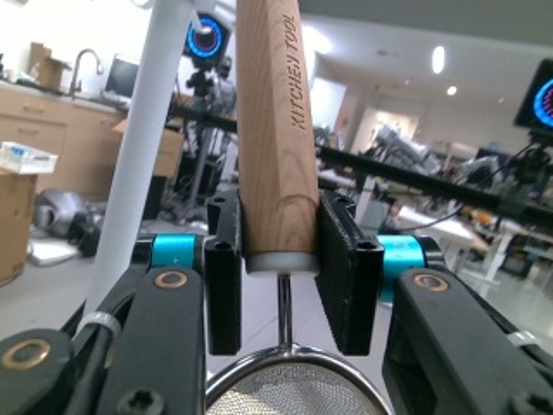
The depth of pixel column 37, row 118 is two hundred forty centimetres.
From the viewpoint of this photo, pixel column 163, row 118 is twenty centimetres away.
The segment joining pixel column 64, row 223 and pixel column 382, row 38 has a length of four hundred seventy-eight centimetres.
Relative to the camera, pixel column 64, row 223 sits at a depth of two hundred eleven centimetres.
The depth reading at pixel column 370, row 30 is five hundred twenty-six centimetres.
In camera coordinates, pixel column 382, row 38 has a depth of five hundred twenty-five centimetres.
